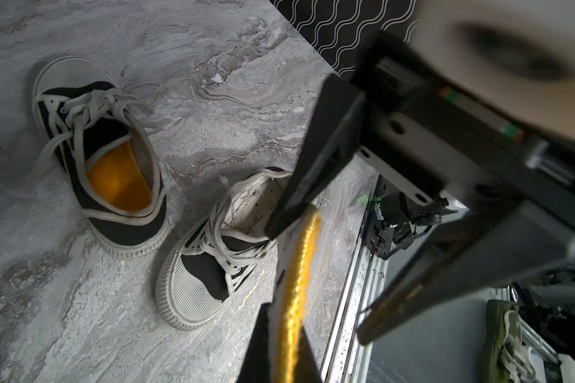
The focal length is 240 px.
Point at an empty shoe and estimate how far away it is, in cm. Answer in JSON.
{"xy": [220, 247], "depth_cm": 26.2}
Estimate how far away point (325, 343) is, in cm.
37.8
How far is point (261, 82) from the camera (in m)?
0.476
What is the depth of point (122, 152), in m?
0.281
